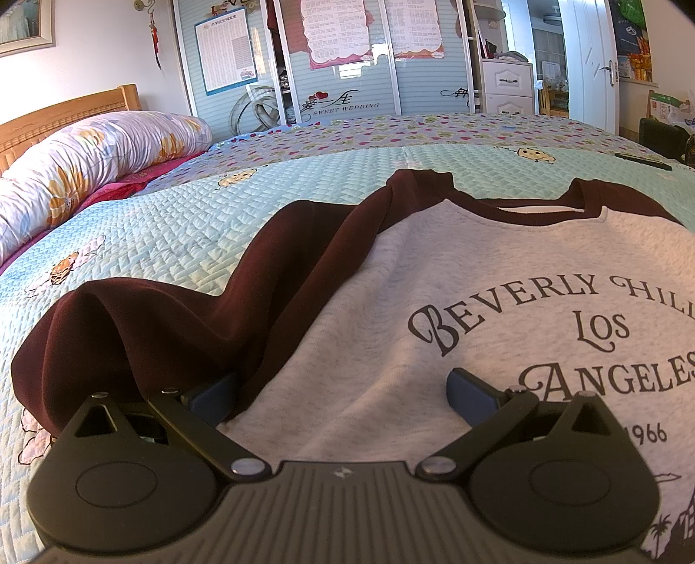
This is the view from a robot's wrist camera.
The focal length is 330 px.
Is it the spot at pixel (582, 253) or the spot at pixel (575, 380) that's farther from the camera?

spot at pixel (582, 253)

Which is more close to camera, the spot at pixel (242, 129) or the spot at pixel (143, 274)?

spot at pixel (143, 274)

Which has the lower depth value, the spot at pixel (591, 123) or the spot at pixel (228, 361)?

spot at pixel (228, 361)

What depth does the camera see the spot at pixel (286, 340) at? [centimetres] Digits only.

14.1

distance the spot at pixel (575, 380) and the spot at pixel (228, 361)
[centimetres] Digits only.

14.9

